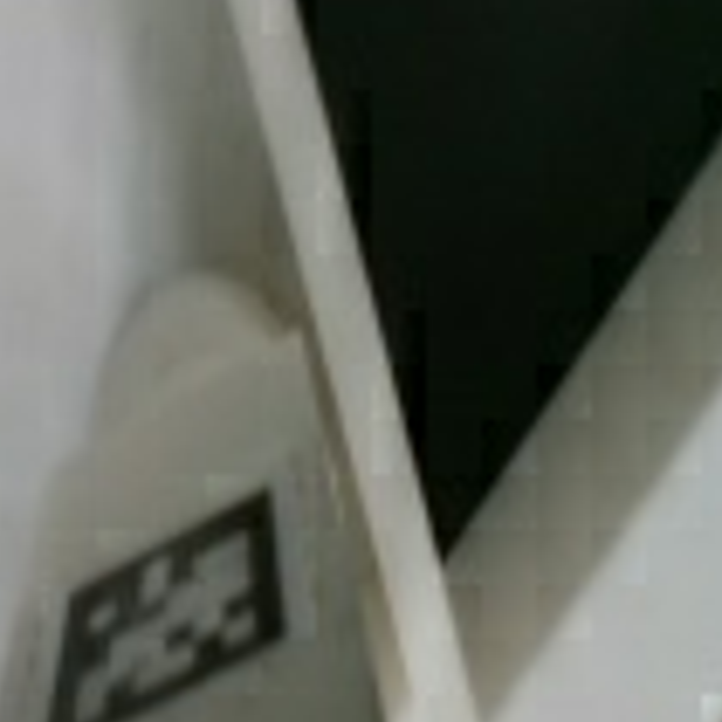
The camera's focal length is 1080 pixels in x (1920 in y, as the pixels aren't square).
Say the depth of the point at x=312, y=464.
A: 8 inches
B: 4 inches
-> B: 4 inches
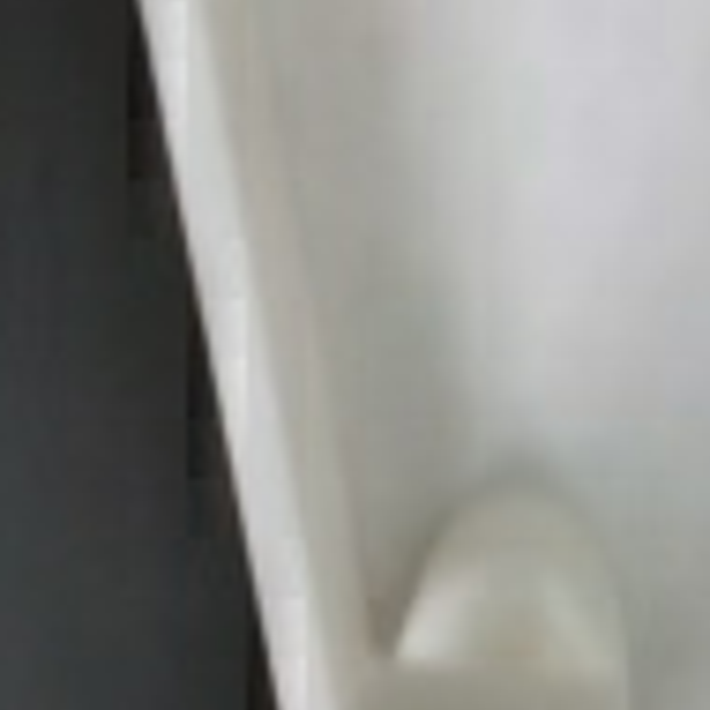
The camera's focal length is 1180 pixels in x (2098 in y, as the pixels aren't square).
Say the depth of the point at x=355, y=377.
A: 3 inches
B: 11 inches
C: 7 inches
D: 4 inches
-> C: 7 inches
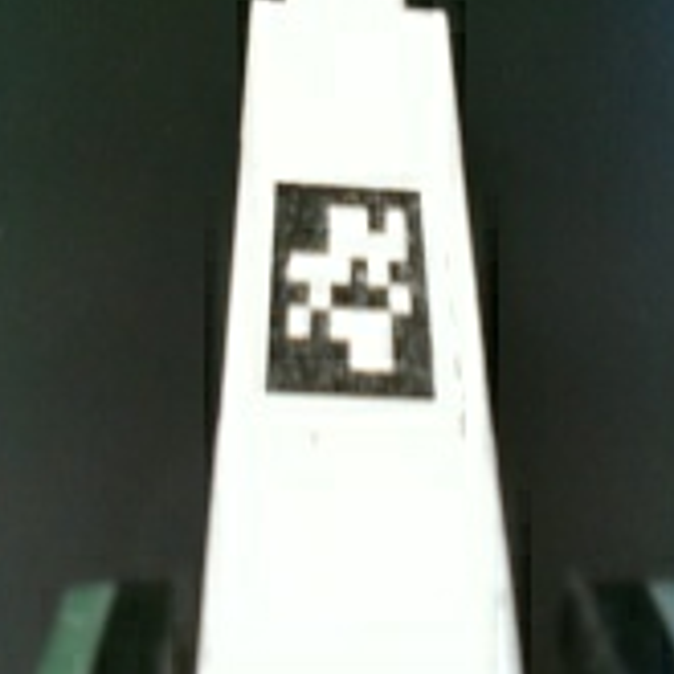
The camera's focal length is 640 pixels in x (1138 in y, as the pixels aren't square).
Say the depth of the point at x=565, y=206.
A: 5 inches
B: 10 inches
C: 1 inch
D: 3 inches
-> A: 5 inches
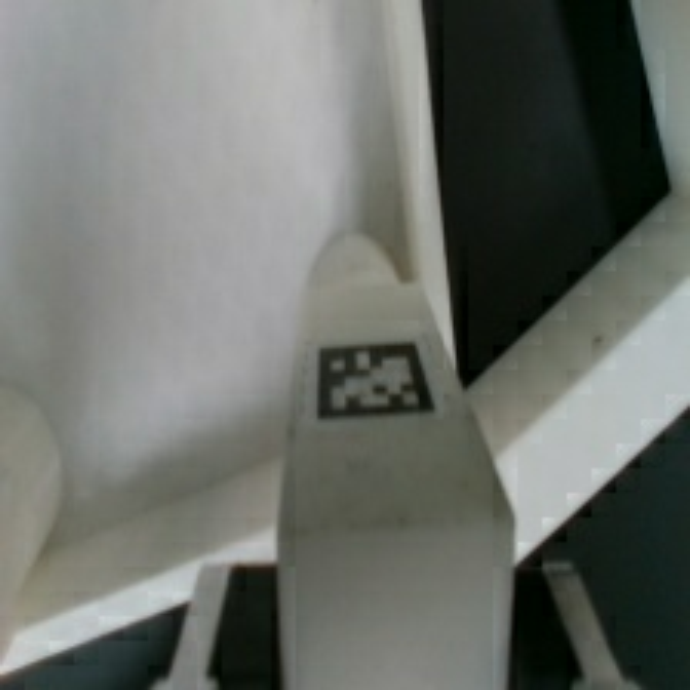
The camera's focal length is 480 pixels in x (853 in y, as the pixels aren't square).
Say the depth of the point at x=13, y=84.
A: 3 inches
B: 5 inches
-> B: 5 inches
